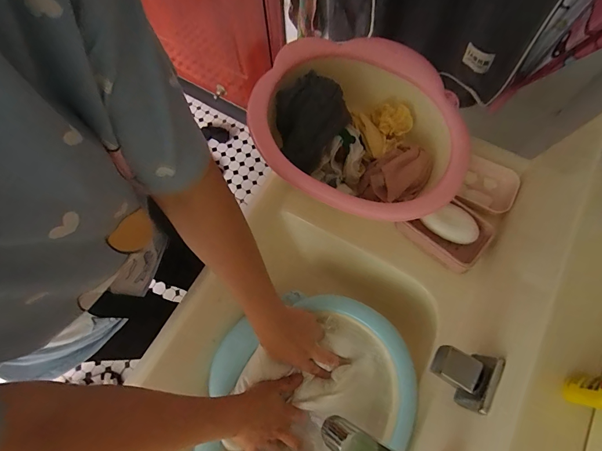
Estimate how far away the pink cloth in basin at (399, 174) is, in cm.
51.9
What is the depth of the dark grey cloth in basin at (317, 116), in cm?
50.5
